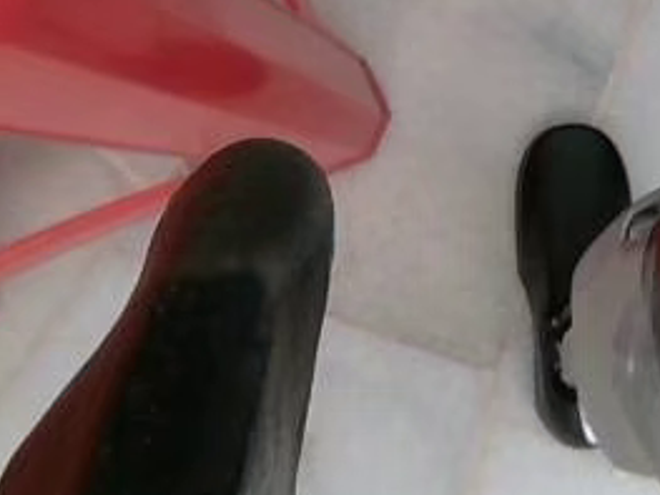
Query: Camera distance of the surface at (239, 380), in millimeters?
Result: 65 mm
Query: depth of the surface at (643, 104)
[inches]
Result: 24.6 in
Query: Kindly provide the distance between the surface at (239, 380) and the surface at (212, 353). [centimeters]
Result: 0.3 cm
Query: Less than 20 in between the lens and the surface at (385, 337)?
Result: no
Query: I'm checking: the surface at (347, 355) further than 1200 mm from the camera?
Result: no
